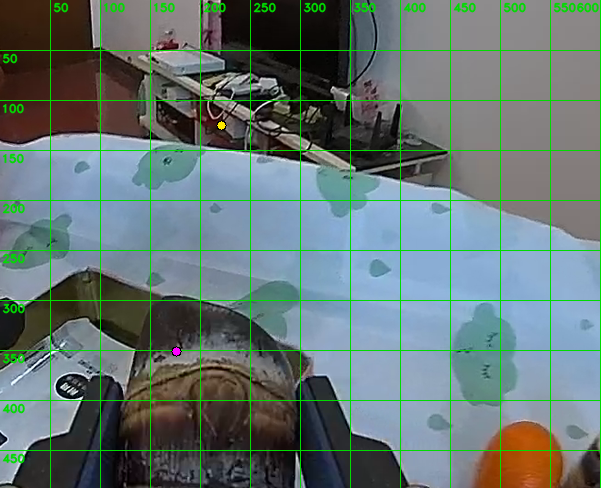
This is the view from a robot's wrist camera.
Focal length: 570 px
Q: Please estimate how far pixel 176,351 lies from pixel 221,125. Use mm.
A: 1963
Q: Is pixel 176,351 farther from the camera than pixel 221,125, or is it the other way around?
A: pixel 221,125
